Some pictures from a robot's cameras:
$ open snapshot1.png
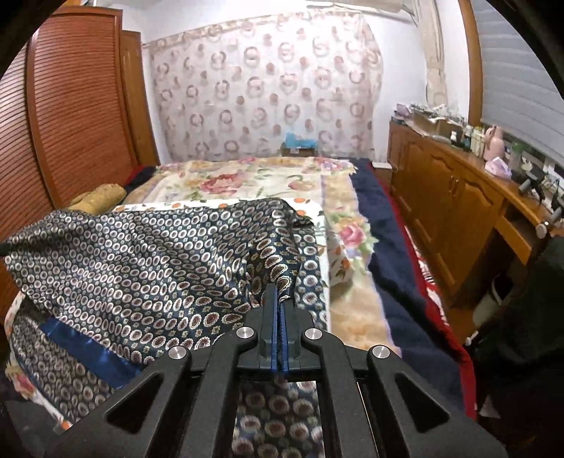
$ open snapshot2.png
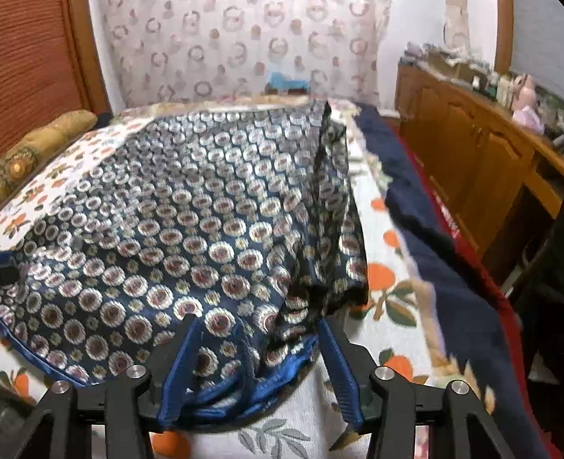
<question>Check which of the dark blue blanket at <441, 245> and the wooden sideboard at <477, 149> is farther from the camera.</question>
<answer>the wooden sideboard</answer>
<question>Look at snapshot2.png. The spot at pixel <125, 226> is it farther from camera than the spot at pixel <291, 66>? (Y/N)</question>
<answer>N</answer>
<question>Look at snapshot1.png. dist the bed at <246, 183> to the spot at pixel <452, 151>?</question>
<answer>49.4 inches</answer>
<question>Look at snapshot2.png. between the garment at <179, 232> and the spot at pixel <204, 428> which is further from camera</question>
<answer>the garment at <179, 232></answer>
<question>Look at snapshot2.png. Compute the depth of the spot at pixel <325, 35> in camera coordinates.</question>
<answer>64.4 inches</answer>
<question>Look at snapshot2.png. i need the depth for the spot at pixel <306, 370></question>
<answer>4.9 inches</answer>
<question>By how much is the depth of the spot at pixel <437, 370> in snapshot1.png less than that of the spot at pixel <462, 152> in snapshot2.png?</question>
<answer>33.1 inches</answer>
